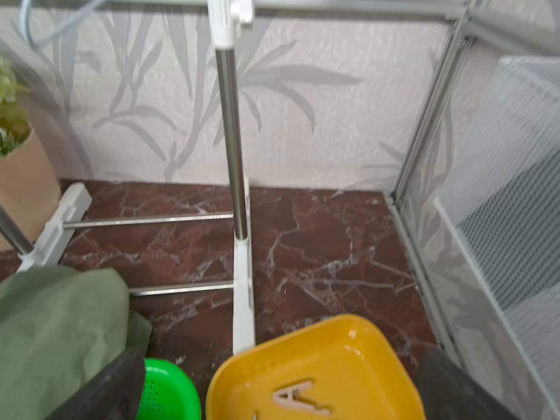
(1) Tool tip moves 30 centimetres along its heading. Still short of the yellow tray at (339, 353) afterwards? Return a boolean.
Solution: False
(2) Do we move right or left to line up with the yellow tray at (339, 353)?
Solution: Right.
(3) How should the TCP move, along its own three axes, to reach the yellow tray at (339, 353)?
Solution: Right by 8.9 centimetres, down by 29.5 centimetres, forward by 22.2 centimetres.
